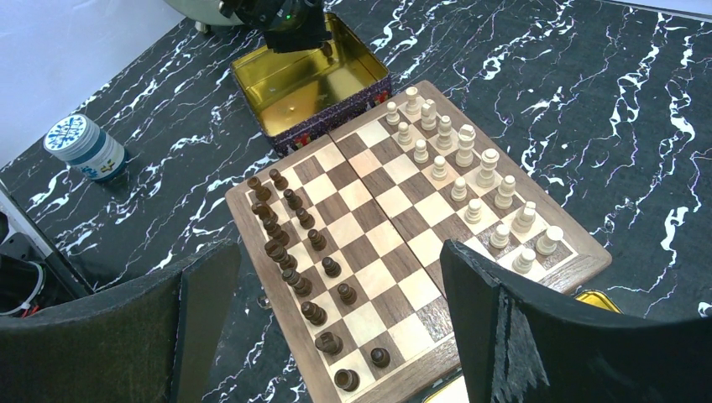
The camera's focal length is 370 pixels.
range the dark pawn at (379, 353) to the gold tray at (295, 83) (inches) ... 15.3
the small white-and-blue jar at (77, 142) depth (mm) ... 465
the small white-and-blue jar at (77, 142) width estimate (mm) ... 62
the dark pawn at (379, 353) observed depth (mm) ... 289
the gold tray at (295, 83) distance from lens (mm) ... 522
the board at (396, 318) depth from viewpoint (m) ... 0.323
